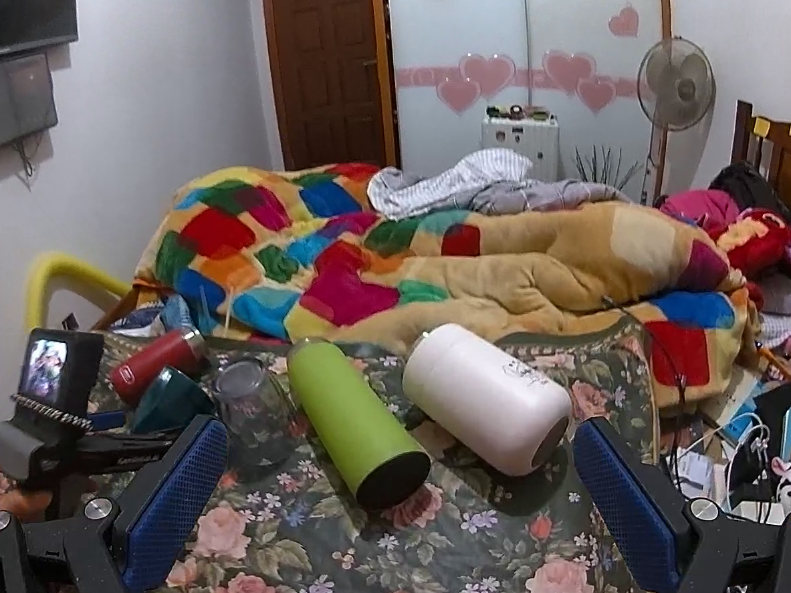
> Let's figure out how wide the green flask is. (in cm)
About 6 centimeters, judging by the image.
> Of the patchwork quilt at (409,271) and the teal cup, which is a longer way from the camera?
My answer is the patchwork quilt.
